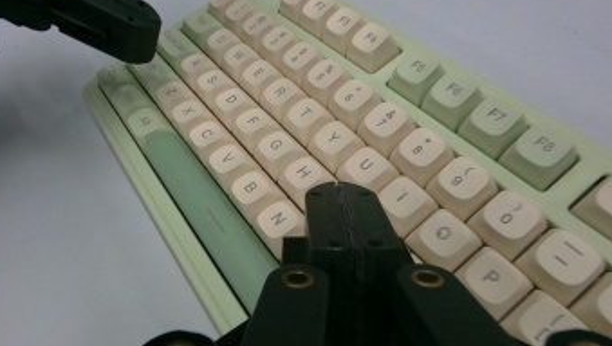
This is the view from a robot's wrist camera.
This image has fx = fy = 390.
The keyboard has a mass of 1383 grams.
By what amount is the spot at (491, 40) deeper than the spot at (165, 283) in metres? Leave out the unit.
0.053

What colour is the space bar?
The space bar is green.

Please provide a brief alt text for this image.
Black robotic gripper above a computer keyboard

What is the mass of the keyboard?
1383 grams

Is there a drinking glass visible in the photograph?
No, there is no drinking glass visible in the photograph.

How much farther than the spot at (540, 309) is the keyboard at (389, 145) from the camera in metres? Leave out the unit.
0.042

